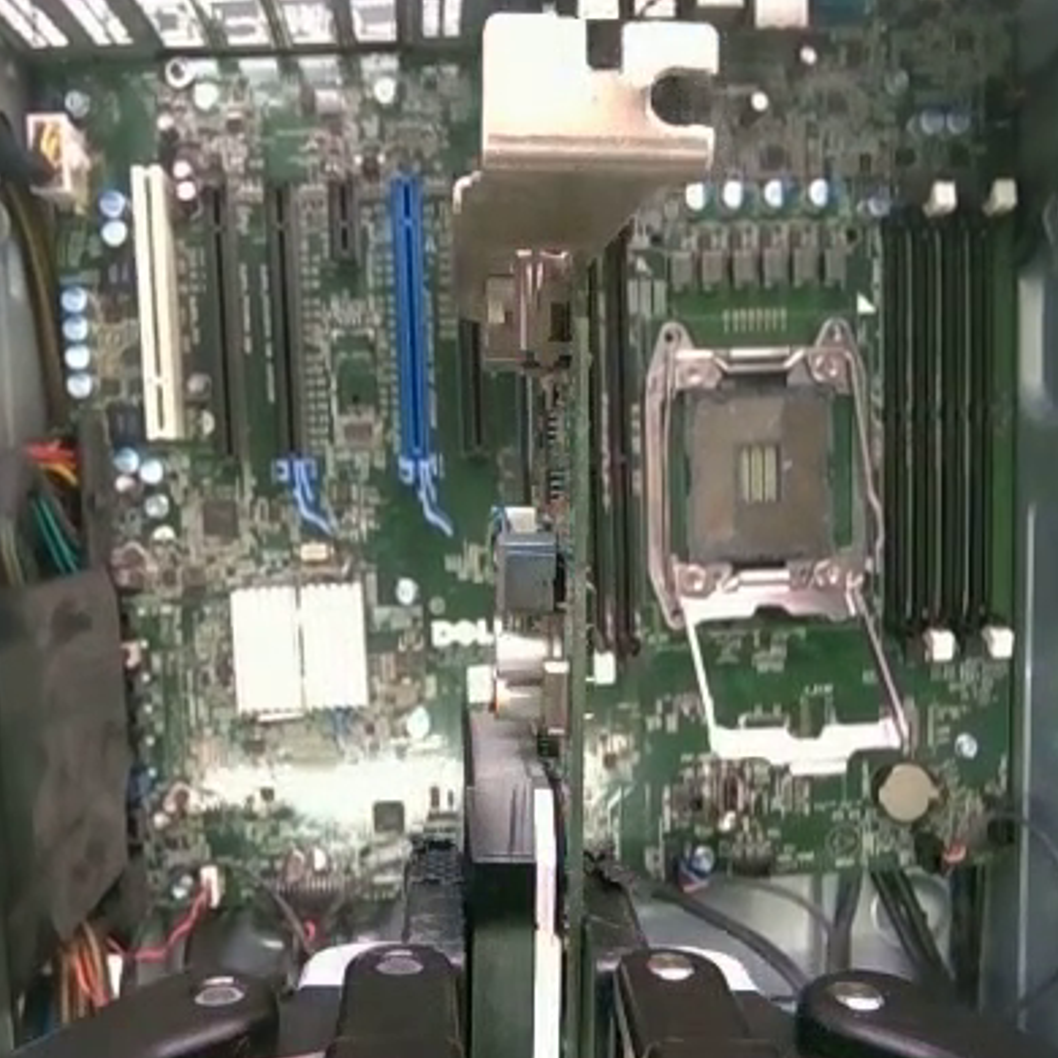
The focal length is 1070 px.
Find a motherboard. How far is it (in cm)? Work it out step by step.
Position in the image: (796, 321)
Opposite edges: (114, 479), (1014, 404)
Apparent span = √((1014 - 114)² + (479 - 404)²) = 903 px
Actual span ≈ 30.5 cm
Distance from the camera = focal length · actual span / apparent span = 1070 · 30.5 / 903 = 36.1 cm
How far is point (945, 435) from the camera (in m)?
0.364
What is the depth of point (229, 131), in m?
0.348
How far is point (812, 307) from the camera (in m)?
0.360
